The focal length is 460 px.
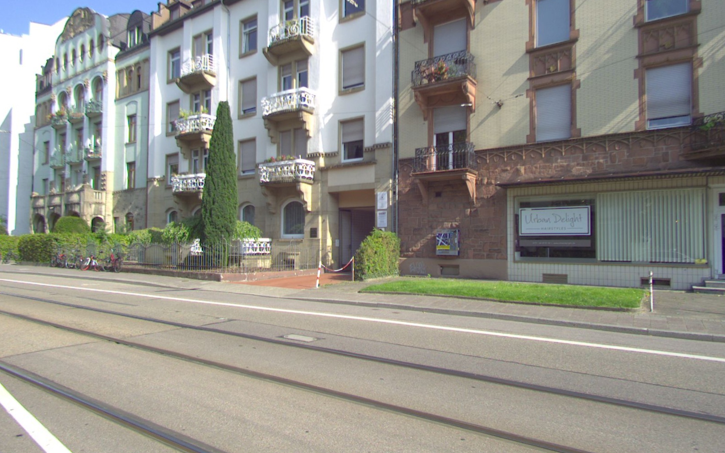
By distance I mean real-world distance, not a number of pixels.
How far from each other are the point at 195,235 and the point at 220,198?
238cm

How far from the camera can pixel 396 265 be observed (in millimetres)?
19408

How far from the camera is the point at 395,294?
529 inches

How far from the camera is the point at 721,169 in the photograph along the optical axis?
13366mm

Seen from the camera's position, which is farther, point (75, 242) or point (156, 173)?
point (156, 173)

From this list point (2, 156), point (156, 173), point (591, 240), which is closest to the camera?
point (591, 240)

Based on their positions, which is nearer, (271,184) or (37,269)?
(271,184)

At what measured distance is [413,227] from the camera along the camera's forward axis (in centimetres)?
1974

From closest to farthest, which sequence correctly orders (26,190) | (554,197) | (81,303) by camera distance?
(81,303) < (554,197) < (26,190)

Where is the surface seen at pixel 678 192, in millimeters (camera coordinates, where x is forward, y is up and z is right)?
(14879, 1054, 10042)

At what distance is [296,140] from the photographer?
2358 centimetres

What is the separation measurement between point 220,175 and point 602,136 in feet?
47.6

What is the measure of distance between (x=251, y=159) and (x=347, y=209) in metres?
7.23

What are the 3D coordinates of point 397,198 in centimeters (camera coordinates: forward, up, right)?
(2021, 121, 153)

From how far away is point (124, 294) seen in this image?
13931 mm

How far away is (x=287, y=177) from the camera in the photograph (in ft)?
72.7

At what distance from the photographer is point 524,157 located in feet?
56.8

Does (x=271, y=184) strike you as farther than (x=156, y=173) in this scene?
No

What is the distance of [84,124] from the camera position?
36.0 metres

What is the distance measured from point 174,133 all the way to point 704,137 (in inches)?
1100

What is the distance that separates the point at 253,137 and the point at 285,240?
6340 millimetres

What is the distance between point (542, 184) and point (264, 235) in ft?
47.7

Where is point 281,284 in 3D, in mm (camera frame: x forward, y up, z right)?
(17083, -2134, -3054)
